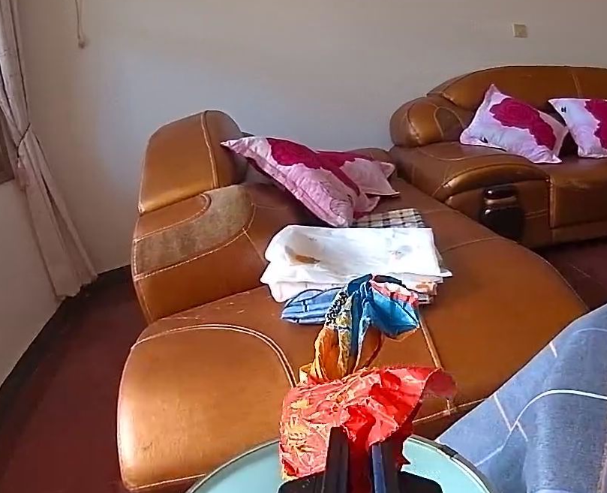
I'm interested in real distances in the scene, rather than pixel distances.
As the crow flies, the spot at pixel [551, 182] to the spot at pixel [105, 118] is 2.26m.
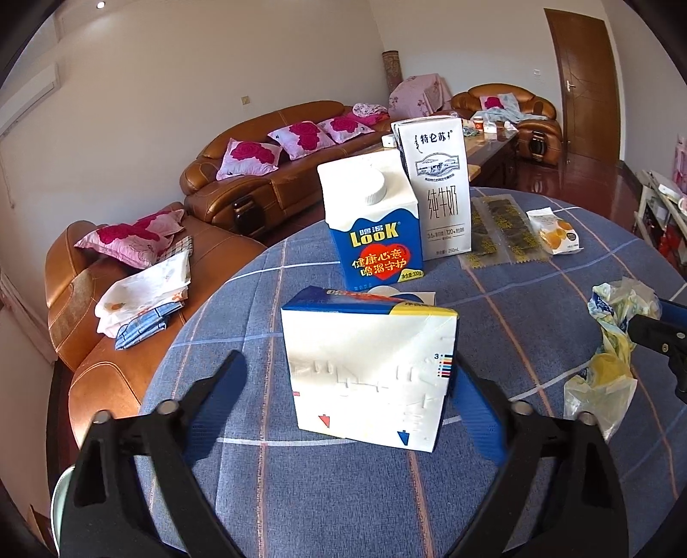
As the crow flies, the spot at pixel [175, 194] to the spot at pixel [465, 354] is 2.57m.
